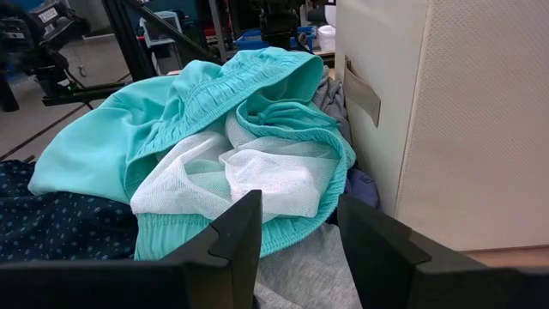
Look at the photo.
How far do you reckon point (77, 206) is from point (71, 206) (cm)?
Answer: ~0.9 cm
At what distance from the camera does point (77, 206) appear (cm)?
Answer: ~26.2 cm
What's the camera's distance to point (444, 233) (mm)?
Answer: ~203 mm
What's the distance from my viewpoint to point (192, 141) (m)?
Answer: ~0.258 m
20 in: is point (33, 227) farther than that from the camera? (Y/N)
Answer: N
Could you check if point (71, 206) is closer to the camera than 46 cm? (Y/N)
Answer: Y
